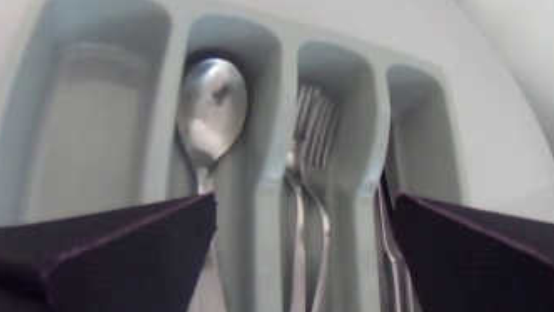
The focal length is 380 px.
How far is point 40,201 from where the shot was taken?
185mm

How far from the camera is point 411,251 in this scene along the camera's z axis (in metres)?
0.098

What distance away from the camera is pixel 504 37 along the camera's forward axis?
1.607 ft

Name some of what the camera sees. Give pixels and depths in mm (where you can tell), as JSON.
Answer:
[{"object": "knife", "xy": [394, 266]}, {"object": "spoon", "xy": [209, 109], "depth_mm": 224}, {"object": "organizer", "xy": [92, 89], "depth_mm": 218}]

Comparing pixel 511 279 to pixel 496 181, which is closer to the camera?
pixel 511 279

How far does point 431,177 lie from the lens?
25.0cm

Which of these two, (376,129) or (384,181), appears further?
(384,181)

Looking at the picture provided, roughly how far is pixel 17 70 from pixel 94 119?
0.218 ft

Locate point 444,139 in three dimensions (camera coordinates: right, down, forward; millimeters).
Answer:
(117, -10, 249)

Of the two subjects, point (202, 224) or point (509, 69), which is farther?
point (509, 69)

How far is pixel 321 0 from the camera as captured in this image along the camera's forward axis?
1.062 ft

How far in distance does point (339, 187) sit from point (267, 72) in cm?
8.7

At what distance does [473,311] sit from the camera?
0.069 meters

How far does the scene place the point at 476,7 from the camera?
47.1 centimetres

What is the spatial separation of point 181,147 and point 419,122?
0.550 feet

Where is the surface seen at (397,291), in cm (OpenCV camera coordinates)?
(7.8, 9.2, 23.4)

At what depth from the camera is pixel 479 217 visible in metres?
0.072

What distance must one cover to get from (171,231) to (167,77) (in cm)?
11.5
